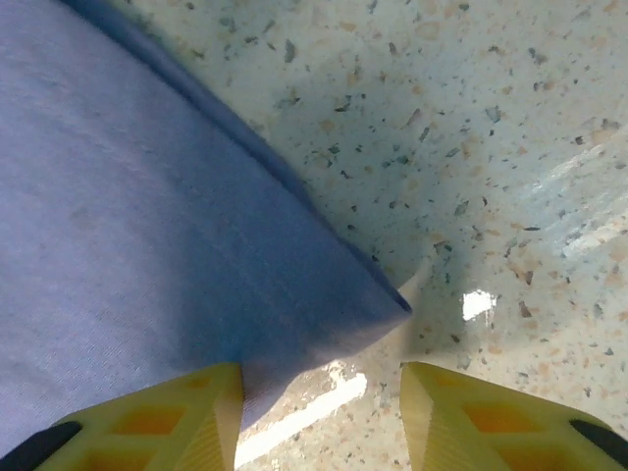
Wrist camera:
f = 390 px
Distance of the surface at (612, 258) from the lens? approximately 89 millimetres
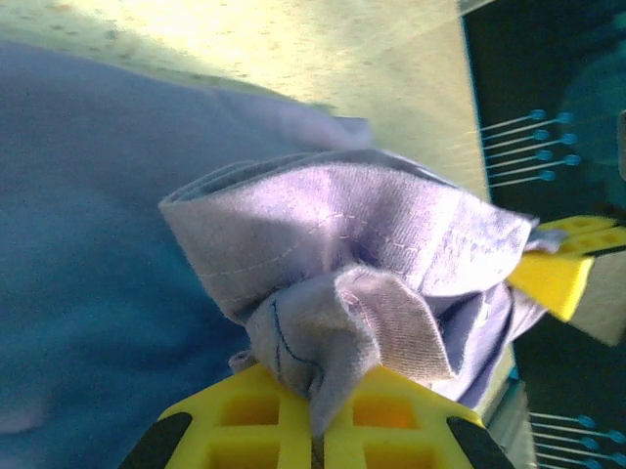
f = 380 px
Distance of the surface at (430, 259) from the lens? approximately 105 millimetres
